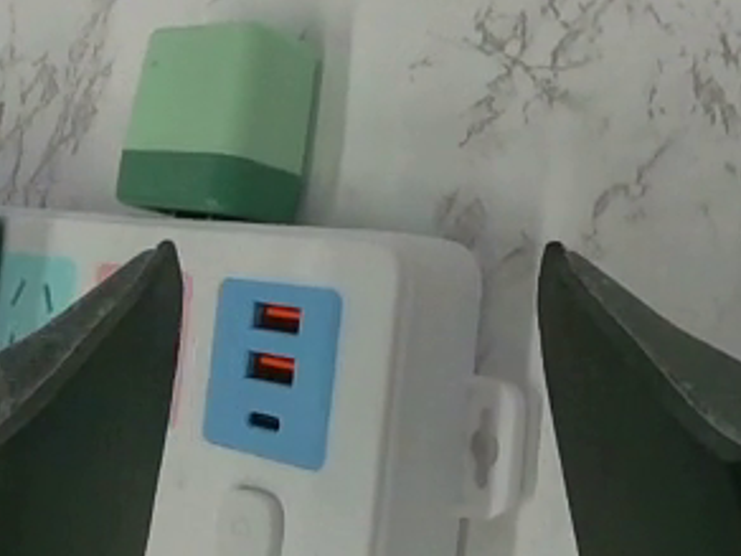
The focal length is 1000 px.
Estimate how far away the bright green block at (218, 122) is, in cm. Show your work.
Real size ≈ 4.5 cm
Edge pixels: (206, 214), (233, 23)
Apparent size = √((233 − 206)² + (214 − 23)²) = 193 px
Depth = focal length × real size / apparent size = 1000 × 4.5 / 193 = 23.3 cm
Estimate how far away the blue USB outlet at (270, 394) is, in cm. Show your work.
Real size ≈ 3.4 cm
Edge pixels: (263, 456), (283, 284)
Apparent size = √((283 − 263)² + (456 − 284)²) = 173 px
Depth = focal length × real size / apparent size = 1000 × 3.4 / 173 = 19.7 cm
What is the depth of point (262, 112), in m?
0.230
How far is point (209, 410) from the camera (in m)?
0.205
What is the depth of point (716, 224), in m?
0.179
